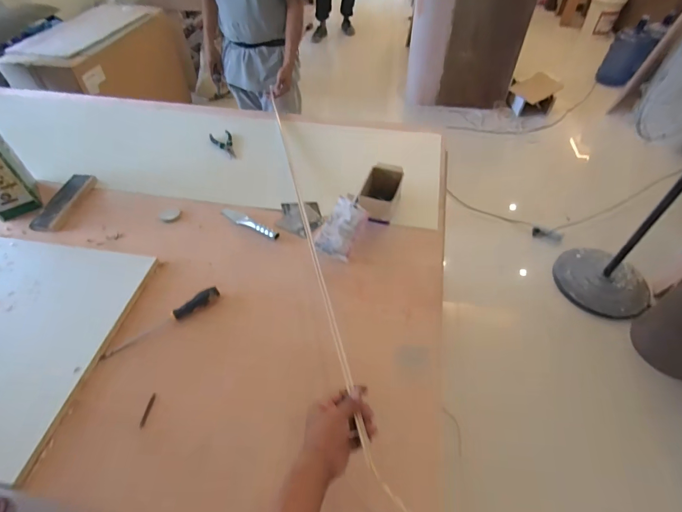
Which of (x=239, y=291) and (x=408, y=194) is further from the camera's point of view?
(x=408, y=194)

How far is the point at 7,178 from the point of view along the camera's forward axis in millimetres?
943

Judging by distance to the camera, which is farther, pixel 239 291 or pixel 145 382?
pixel 239 291

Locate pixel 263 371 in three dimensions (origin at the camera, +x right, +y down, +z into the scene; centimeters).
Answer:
(-15.5, 23.0, 74.5)

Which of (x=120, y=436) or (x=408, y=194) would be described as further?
(x=408, y=194)

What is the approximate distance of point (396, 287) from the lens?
84.2 cm

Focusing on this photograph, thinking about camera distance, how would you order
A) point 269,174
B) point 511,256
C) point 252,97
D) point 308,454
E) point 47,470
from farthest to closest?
1. point 511,256
2. point 252,97
3. point 269,174
4. point 47,470
5. point 308,454

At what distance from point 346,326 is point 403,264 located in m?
0.21

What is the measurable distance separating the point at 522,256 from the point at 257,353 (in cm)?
175.3

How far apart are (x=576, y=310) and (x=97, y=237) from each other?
2021mm

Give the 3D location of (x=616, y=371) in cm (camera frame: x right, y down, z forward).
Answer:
(126.8, 53.2, 171.4)

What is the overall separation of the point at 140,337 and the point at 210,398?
197 mm

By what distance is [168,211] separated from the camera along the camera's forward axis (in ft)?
3.29

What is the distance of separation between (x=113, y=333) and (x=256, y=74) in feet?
4.01

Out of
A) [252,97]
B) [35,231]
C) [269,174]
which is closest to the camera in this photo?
[35,231]

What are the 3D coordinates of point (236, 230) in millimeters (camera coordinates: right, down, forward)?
(-268, -66, 956)

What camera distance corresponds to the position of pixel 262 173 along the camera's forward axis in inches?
54.82

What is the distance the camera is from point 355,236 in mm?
880

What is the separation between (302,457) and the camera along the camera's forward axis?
464 millimetres

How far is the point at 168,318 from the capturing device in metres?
0.78

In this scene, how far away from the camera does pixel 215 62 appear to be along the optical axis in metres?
1.64

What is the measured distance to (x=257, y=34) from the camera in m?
1.47

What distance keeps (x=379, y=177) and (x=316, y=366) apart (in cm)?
51.4
